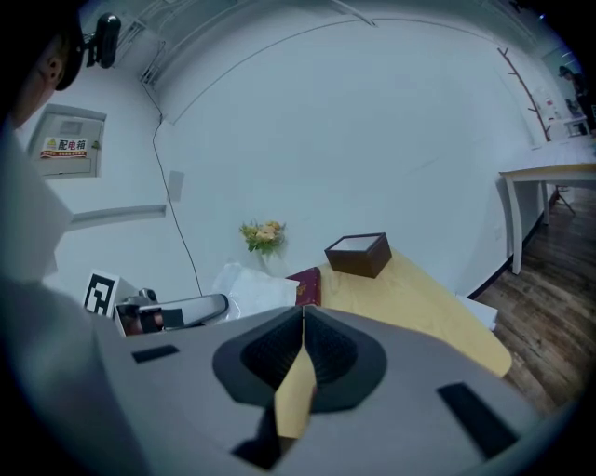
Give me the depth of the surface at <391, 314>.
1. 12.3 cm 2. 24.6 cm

2

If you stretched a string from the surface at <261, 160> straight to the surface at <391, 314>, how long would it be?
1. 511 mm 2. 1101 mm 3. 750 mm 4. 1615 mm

3

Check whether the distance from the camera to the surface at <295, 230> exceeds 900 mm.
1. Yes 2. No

2

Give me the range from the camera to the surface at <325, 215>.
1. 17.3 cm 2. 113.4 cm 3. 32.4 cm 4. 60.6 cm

4

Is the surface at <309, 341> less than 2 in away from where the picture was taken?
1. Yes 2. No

2

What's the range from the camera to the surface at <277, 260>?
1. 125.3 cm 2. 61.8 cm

2

